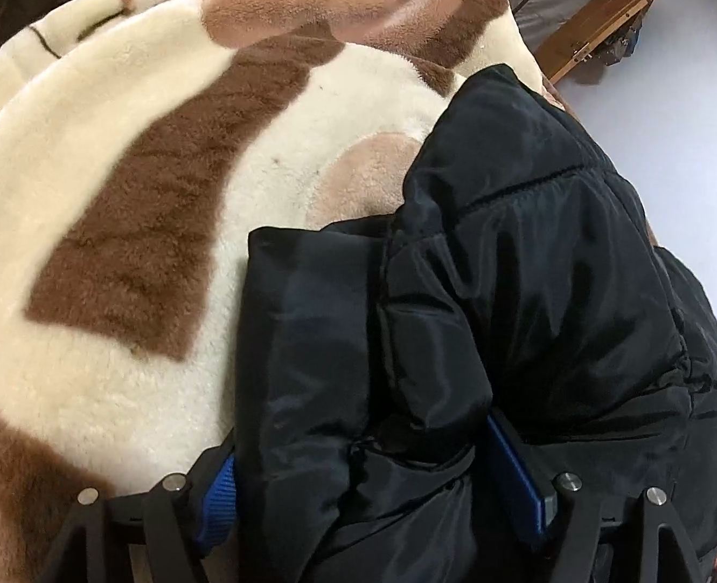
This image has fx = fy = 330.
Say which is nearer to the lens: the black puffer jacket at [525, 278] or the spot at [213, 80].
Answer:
the black puffer jacket at [525, 278]
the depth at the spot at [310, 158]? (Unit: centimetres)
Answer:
16.6 centimetres
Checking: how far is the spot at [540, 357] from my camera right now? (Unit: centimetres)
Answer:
9.7 centimetres
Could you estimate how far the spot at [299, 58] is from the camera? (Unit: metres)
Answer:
0.214 metres
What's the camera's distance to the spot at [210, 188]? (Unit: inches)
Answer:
5.0 inches
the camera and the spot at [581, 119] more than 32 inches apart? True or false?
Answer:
true
